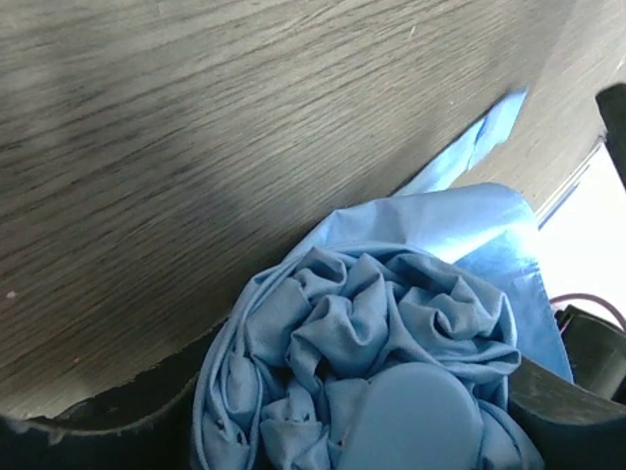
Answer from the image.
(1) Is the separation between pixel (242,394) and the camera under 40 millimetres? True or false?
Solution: False.
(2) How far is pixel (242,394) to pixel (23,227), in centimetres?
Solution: 4.1 centimetres.
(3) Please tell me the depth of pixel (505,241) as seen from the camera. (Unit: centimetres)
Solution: 16.5 centimetres.
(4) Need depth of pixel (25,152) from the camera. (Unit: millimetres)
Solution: 75 millimetres.
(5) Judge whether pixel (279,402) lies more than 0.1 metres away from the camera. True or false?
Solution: False.
